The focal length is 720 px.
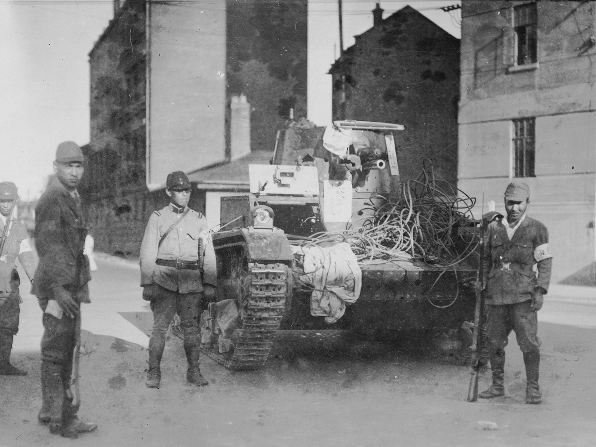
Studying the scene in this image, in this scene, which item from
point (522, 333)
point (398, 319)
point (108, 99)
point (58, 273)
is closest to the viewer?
point (58, 273)

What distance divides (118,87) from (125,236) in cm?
573

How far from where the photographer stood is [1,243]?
6604 millimetres

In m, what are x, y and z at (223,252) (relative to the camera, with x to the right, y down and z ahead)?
(-0.81, 0.31, 7.71)

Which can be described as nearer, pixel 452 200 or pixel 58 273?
pixel 58 273

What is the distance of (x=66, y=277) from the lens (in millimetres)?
4576

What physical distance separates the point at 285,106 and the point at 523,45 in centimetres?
882

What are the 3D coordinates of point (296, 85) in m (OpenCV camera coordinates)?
(-0.07, -4.93, 25.72)

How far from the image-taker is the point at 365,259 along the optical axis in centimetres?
685

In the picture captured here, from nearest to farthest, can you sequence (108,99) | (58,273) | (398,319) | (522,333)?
(58,273)
(522,333)
(398,319)
(108,99)

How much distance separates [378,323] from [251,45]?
61.1ft

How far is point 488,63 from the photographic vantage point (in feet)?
64.8

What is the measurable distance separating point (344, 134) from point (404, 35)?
1856 centimetres

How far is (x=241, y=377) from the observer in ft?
22.4

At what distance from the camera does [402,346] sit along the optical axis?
8521 mm

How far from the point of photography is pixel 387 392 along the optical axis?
20.6 ft

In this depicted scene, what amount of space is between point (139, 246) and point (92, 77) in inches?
320

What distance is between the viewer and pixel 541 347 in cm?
884

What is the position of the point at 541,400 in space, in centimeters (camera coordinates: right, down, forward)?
(200, 145, 598)

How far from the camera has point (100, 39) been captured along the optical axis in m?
27.7

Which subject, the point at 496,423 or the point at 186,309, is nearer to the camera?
the point at 496,423

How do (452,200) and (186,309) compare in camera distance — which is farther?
(452,200)

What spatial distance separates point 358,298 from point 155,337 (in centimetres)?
189
